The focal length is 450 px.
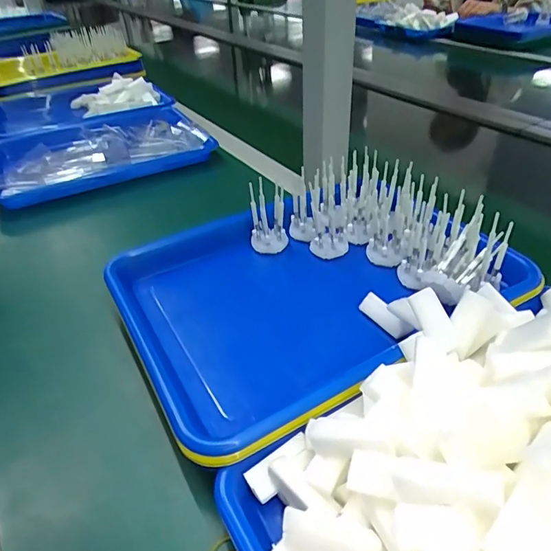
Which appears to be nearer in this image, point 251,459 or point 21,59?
point 251,459

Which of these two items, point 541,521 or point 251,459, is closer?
point 541,521

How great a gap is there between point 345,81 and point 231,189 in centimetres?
28.3

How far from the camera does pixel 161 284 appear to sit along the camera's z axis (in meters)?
0.442

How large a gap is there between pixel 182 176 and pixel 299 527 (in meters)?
0.574

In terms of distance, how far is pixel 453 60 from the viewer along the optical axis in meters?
1.604

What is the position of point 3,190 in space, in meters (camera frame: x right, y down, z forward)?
(-0.384, -0.120, 0.634)

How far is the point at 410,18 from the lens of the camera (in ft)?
4.982

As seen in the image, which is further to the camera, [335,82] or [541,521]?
[335,82]

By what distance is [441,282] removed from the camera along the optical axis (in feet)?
1.217

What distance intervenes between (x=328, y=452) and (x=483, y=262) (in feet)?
0.748

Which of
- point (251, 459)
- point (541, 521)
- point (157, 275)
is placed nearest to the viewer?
point (541, 521)

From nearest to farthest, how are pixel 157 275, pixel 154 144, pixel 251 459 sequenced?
pixel 251 459
pixel 157 275
pixel 154 144

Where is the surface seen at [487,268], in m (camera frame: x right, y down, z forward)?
(0.182, -0.006, 0.386)

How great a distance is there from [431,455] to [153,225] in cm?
55.4

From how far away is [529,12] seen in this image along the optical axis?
155.1cm

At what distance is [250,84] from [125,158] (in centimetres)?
197.7

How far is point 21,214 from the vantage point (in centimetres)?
62.2

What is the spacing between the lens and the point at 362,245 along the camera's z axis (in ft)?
1.566

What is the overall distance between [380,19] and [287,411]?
5.600 ft

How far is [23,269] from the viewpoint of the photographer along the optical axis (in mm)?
598

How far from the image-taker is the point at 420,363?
0.262m

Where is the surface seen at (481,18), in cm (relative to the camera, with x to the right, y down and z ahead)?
(70.3, -87.3, 152.9)
